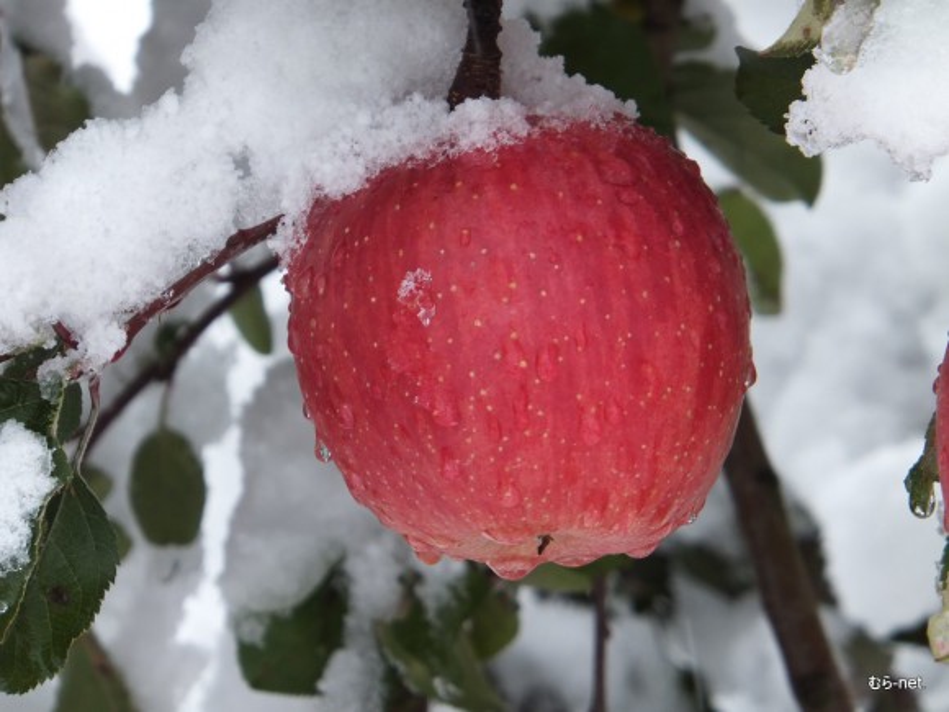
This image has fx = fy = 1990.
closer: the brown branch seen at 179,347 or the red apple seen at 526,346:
The red apple
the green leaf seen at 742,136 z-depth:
50.5 cm
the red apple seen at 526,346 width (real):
7.7 cm
